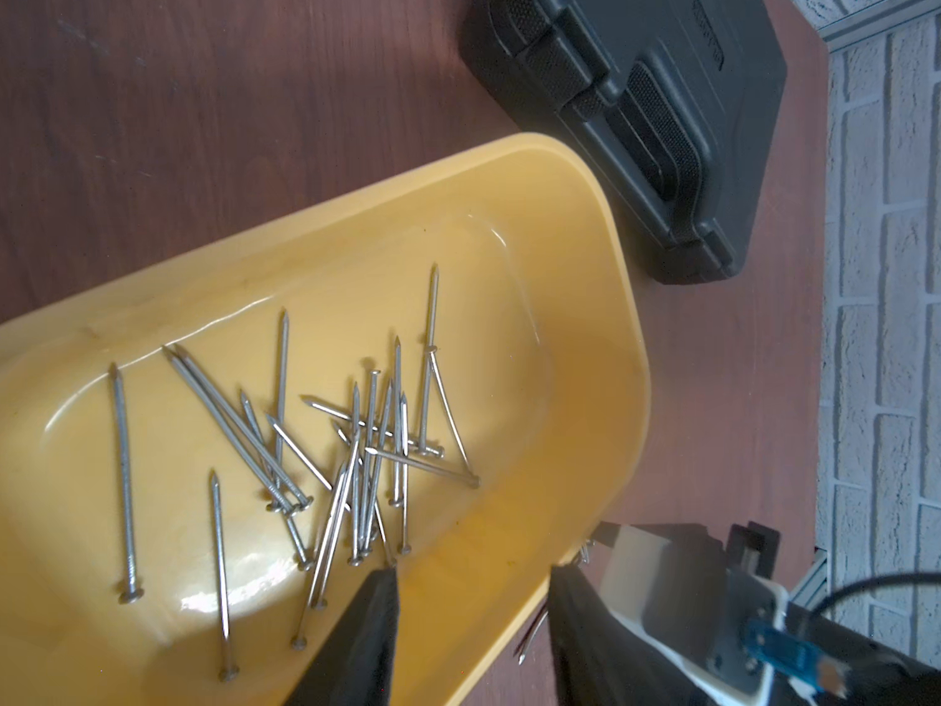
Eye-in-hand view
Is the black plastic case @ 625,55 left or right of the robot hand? right
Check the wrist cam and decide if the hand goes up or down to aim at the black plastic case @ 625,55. up
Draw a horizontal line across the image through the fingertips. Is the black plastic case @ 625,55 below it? no
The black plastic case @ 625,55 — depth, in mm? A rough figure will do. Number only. 200
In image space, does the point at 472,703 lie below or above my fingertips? below
